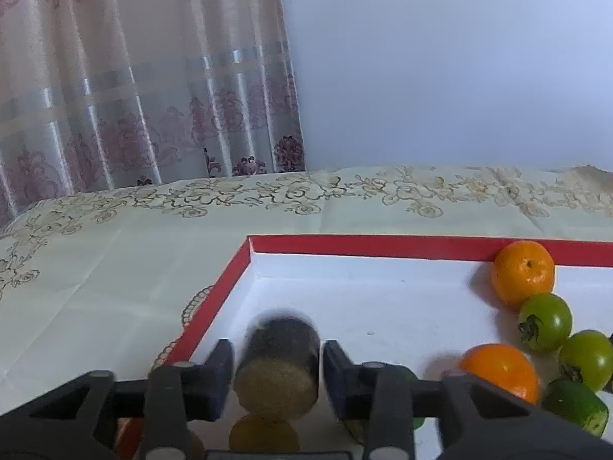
further back: the dark cut cylinder located at <278, 373> or the green fruit located at <545, 320>: the green fruit
the red-edged white tray distance from lens: 23.7 centimeters
the dark cut cylinder located at <278, 373> width estimate: 2.7 centimeters
